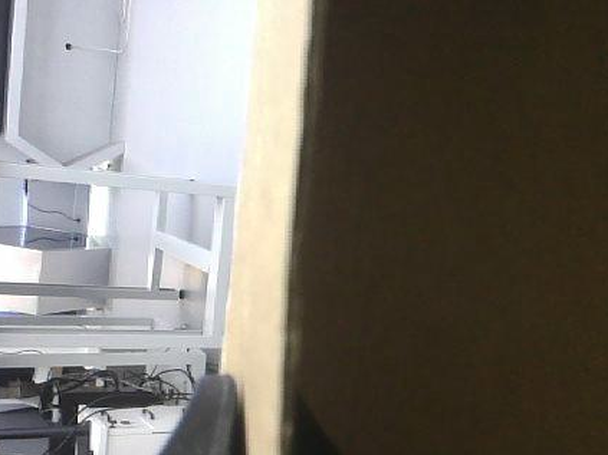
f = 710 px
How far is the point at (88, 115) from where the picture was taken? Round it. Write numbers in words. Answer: Five hundred thirty-two centimetres
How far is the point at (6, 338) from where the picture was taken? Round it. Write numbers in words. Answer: Two hundred seventy-three centimetres
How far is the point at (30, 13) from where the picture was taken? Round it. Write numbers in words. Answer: Five hundred eleven centimetres
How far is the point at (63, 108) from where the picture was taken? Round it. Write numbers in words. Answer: Five hundred twenty-five centimetres
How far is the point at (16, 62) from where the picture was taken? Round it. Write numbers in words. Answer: Five hundred nine centimetres
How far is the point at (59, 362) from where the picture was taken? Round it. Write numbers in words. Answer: Two hundred seventy-five centimetres
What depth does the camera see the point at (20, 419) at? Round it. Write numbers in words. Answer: Two hundred eighty-one centimetres
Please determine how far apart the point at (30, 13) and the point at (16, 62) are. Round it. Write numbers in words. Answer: Thirty-seven centimetres
